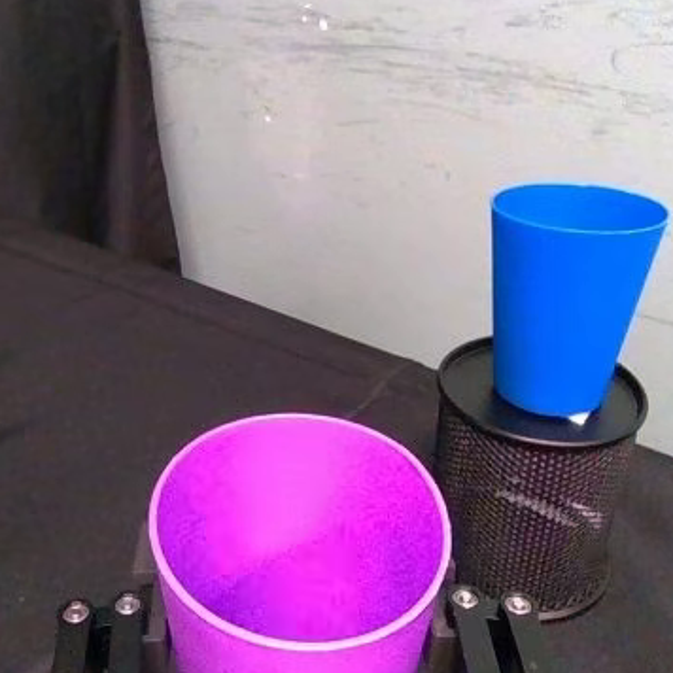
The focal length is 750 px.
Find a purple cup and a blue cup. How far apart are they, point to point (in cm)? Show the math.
Purple cup: pixel (301, 530), depth ≈ 16.6 cm
Blue cup: pixel (573, 246), depth ≈ 26.1 cm
Difference across the image ≈ 12.6 cm
Depth difference = 26.1 - 16.6 = 9.5 cm
Distance = √(difference across the image² + depth difference²) = √(12.6² + 9.5²) = 15.8 cm
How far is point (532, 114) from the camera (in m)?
0.676
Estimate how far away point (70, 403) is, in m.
0.496
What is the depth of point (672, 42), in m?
0.577
